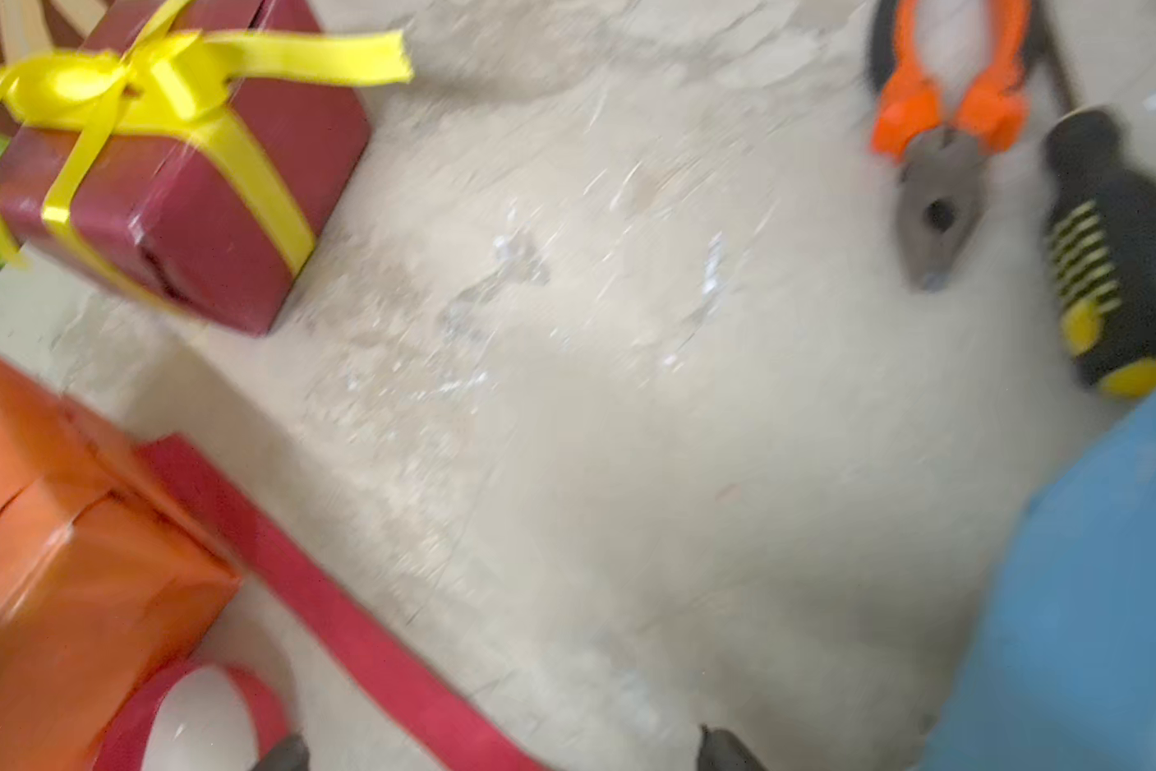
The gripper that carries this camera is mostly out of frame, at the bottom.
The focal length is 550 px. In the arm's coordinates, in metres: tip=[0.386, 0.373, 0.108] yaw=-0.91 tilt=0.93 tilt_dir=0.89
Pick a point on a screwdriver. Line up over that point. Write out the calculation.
Screwdriver: at (1114, 242)
Spot straight below the gripper: (587, 749)
Offset right in the picture ≈ 0.162 m
Offset up in the picture ≈ 0.124 m
Picture right, in the arm's axes = (cos(yaw), sin(yaw)) = (cos(-0.91), sin(-0.91)) = (0.614, -0.790)
Picture up, in the arm's axes = (-sin(yaw), cos(yaw)) = (0.790, 0.614)
Move = offset right × picture right + offset up × picture up = 0.162 × (0.614, -0.790) + 0.124 × (0.790, 0.614) = (0.197, -0.052) m
Target = tip + move = (0.386, 0.373) + (0.197, -0.052) = (0.583, 0.321) m
Distance to move = √(0.197² + (-0.052)²) = 0.204 m
Already lined up (within 0.02 m)? 0.204 ≥ 0.02, so no
